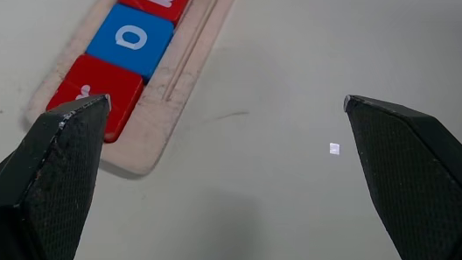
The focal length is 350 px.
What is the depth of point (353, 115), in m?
0.098
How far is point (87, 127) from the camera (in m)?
0.085
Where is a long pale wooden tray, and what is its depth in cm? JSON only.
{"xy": [137, 150], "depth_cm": 13.9}
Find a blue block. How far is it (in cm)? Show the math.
Position in the image: (131, 40)
Edge pixels: (102, 25), (162, 54)
Size in pixels = sqrt((162 - 102)^2 + (54 - 25)^2) = 67 px
Physical size ≈ 3.1 cm
Distance from the camera = focal length * physical size / size in pixels = 350 * 3.1 / 67 = 16.2 cm
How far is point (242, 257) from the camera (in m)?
0.125
